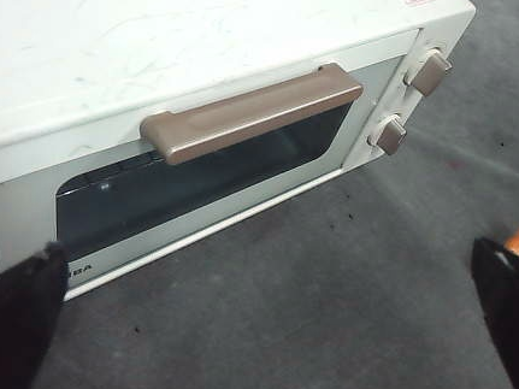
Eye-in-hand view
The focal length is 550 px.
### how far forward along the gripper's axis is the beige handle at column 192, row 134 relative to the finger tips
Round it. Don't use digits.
fourteen centimetres

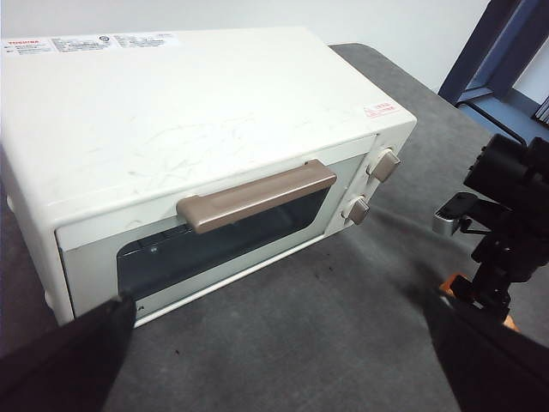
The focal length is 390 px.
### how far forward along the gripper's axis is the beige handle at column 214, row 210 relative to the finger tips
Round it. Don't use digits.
fourteen centimetres

